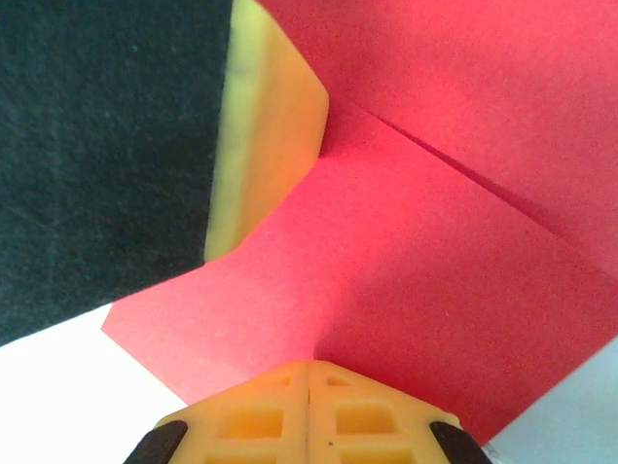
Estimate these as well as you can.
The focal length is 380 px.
How far does the point at (135, 314) lie from the point of view of this shot (millimetres)?
115 mm
Quick one: depth of the point at (447, 202) (millimetres)?
75 mm
If you stretched a string from the point at (447, 202) straight to the point at (603, 340), how long would it be (millimetres)?
37 mm
Estimate the distance from the camera to the point at (501, 289). Report lengths in millimetres.
74 mm
depth check: the point at (603, 340) beyond the point at (127, 370)? (Y/N)
N
Depth to the point at (490, 200), please. Report lengths in millimetres.
72 mm
Tell me how far into the scene the point at (209, 350) sits, measured from the camera. Report lengths in millimetres.
106 mm
